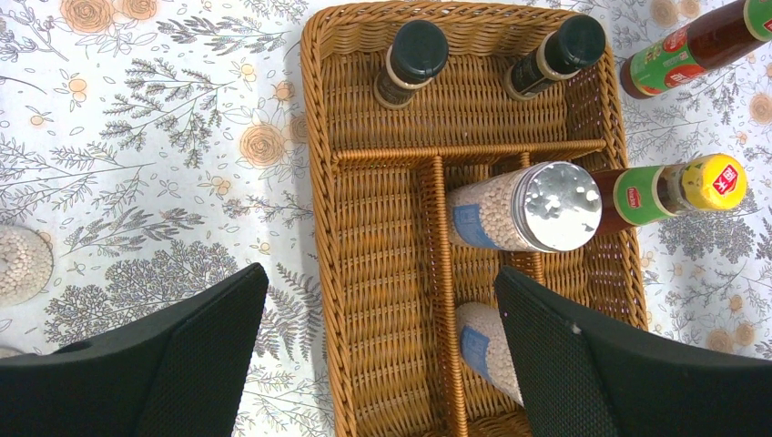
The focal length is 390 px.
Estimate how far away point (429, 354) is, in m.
0.38
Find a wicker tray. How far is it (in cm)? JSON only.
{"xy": [392, 157], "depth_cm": 32.4}
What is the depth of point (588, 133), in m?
0.39
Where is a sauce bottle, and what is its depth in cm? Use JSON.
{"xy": [730, 31], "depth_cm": 33.7}
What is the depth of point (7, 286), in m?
0.29
